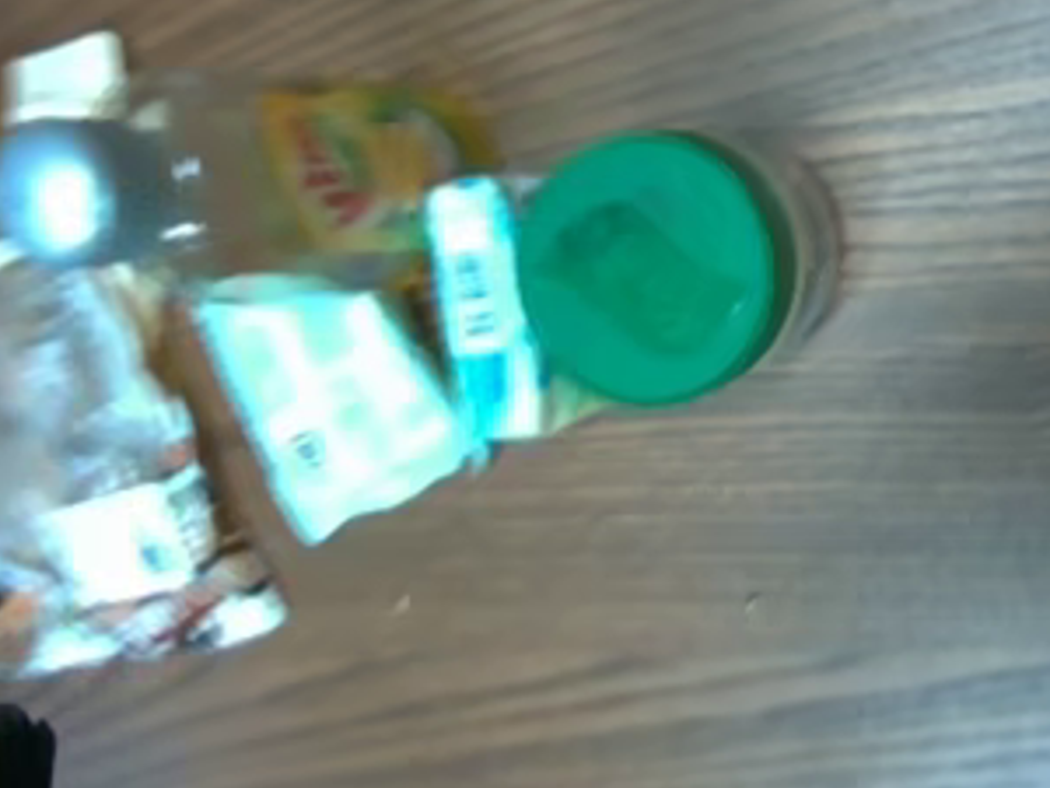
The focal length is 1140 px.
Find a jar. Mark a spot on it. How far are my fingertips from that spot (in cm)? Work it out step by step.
Where the fingertips would meet: at (620, 773), depth ≈ 9.5 cm
Jar: at (677, 232), depth ≈ 26.5 cm
Forward = object depth - fingertip depth = 26.5 - 9.5 = 17.0 cm
Right of the fingertips ≈ 1.3 cm
Down from the fingertips ≈ -6.3 cm
Distance = √(forward² + right² + down²) = √(17.0² + 1.3² + (-6.3)²) = 18.2 cm
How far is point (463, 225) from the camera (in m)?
0.322
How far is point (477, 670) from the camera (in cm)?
40.2
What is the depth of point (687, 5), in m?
0.341
